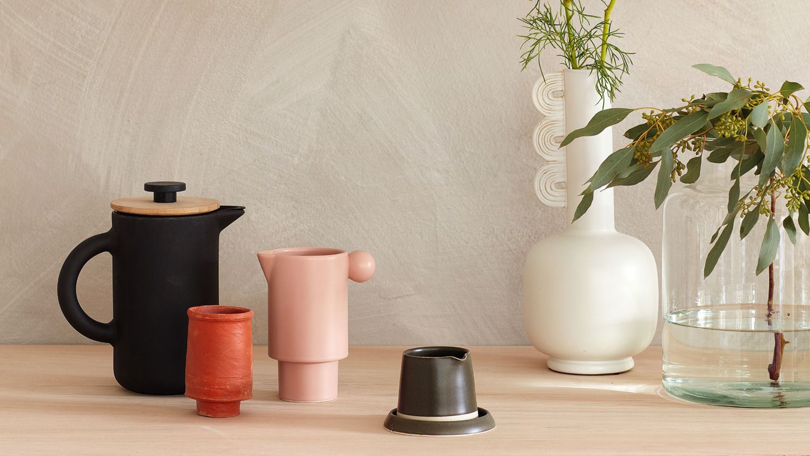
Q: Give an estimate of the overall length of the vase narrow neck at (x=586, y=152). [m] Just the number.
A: 0.17
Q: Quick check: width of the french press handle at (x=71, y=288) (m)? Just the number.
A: 0.06
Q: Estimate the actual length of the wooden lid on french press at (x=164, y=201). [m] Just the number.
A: 0.11
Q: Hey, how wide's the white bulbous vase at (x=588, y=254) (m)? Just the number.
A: 0.12
